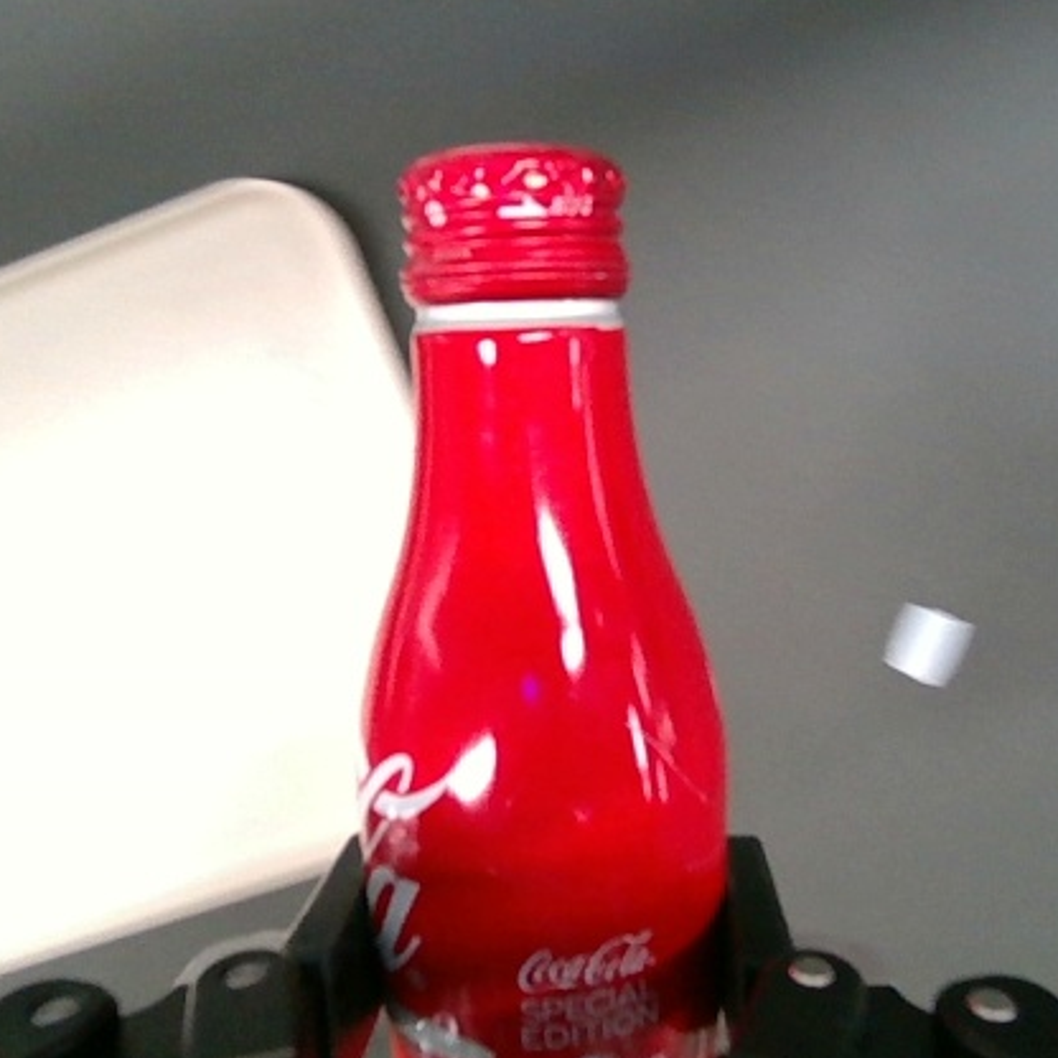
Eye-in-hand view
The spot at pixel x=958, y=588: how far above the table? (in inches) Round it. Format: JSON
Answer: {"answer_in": 0}
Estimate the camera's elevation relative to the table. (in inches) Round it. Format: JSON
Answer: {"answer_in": 15}
